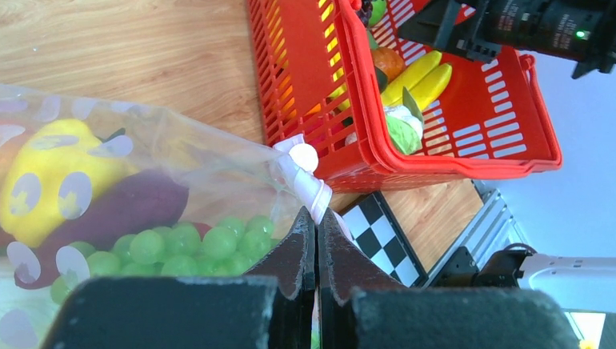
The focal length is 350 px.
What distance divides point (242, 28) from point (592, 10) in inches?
16.61

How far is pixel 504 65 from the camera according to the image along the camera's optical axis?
18.29 inches

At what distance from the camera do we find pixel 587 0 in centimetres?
30.7

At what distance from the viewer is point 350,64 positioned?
0.923 ft

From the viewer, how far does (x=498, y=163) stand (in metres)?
0.330

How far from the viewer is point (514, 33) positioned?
350 mm

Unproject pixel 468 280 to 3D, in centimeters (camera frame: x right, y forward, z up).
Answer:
(25.7, 54.2, -17.0)

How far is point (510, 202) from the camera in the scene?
769 mm

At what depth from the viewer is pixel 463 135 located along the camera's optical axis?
508 millimetres

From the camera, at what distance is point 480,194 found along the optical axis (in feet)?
2.455

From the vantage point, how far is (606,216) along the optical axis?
642 mm

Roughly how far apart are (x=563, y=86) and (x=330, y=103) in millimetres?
540

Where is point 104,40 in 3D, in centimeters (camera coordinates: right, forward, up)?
(-23.6, 40.5, 15.6)

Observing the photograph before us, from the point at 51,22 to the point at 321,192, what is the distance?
16.25 inches

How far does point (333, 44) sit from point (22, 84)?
1.025ft

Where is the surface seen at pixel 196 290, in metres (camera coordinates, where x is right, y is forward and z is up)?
(-0.011, 0.034, -0.011)

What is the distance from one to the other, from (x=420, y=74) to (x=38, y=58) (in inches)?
18.85

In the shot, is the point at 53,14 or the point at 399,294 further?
the point at 53,14

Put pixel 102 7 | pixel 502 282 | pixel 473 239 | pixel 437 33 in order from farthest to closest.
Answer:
1. pixel 473 239
2. pixel 502 282
3. pixel 102 7
4. pixel 437 33

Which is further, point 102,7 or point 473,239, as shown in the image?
point 473,239

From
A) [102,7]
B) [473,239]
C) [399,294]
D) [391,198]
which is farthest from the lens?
[473,239]

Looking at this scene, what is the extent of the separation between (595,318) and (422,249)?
59.5 cm
